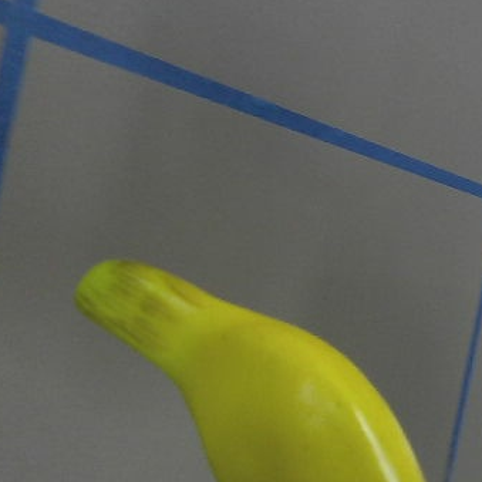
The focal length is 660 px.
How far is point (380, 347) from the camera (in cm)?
40.8
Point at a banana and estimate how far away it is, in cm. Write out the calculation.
Location: (309, 454)
Endpoints: (204, 446), (338, 352)
Span in pixels = √((338 - 204)² + (446 - 352)²) = 164 px
Physical span ≈ 3.3 cm
Depth = focal length · physical span / span in pixels = 660 · 3.3 / 164 = 13.3 cm
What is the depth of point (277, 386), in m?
0.130
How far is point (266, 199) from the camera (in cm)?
33.6
